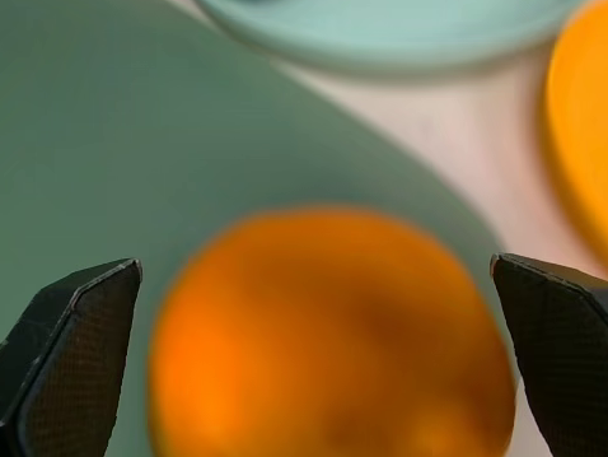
1. Of point 261,280 and point 360,138, which one is farther from the camera? Return JSON.
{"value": "point 360,138"}
2. How far is point 506,206 from me, looking through this camera? Give it in cm. Return JSON.
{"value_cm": 17.4}
3. Can you tell how far point 38,429 is from the camera? Give it in cm. Return JSON.
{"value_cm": 5.8}
4. I'd like the distance from the camera to point 506,288. Give it in cm. Return JSON.
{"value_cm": 9.8}
